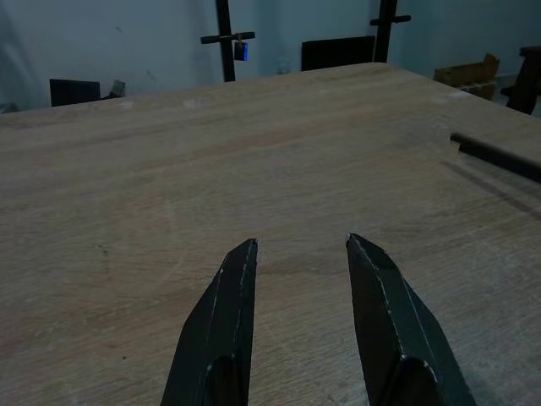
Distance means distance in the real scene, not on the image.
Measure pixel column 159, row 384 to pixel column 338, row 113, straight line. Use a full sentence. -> The actual distance between pixel column 159, row 384 and pixel column 338, row 113 is close to 36 cm.
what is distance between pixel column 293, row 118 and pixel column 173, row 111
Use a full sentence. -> The straight-line distance between pixel column 293, row 118 and pixel column 173, row 111 is 16 cm.
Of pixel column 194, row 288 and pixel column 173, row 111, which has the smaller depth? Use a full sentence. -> Depth-wise, of pixel column 194, row 288 and pixel column 173, row 111, the nearer is pixel column 194, row 288.
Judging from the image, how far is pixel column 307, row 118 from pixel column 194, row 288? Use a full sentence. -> distance from pixel column 307, row 118 to pixel column 194, row 288 is roughly 28 cm
